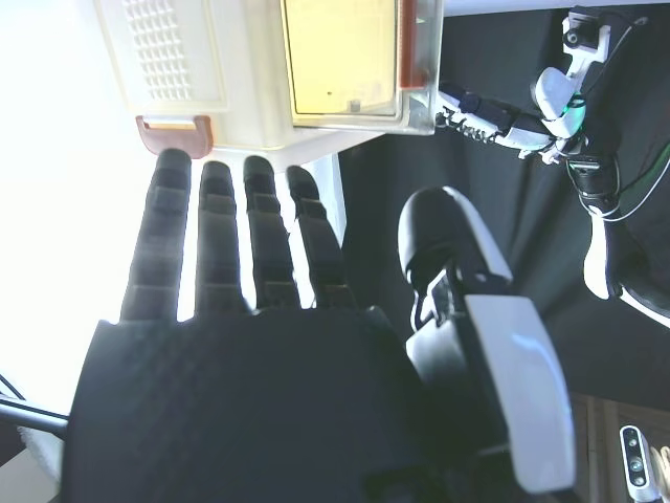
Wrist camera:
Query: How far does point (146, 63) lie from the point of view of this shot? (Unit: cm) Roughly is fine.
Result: 21
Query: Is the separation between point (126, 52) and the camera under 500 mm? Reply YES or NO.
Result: YES.
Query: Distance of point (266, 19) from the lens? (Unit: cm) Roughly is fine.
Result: 18
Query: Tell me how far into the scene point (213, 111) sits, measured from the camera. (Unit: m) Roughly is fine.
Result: 0.21
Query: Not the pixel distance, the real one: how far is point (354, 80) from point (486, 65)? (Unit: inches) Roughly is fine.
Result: 28
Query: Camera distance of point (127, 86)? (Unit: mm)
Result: 223
